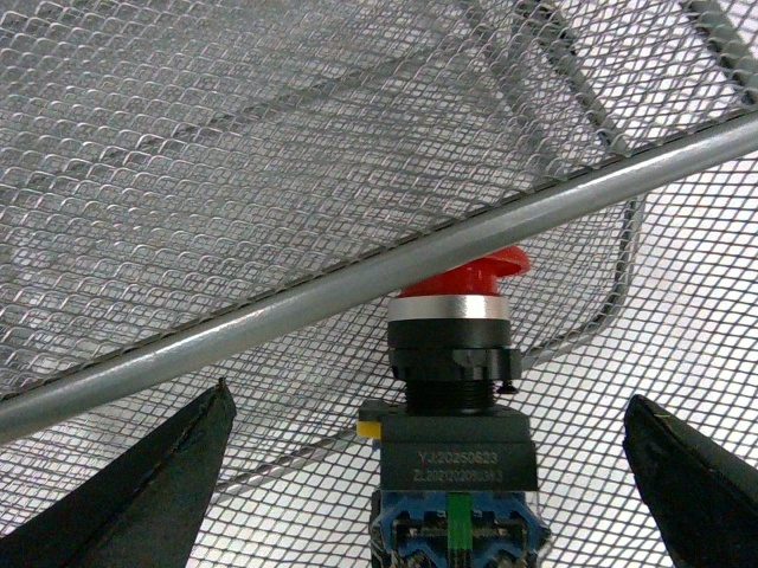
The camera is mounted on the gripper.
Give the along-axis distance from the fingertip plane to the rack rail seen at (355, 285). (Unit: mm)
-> 12 millimetres.
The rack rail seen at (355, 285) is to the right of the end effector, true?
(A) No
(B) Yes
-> (A)
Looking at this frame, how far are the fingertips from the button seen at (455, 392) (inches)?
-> 0.3 inches.
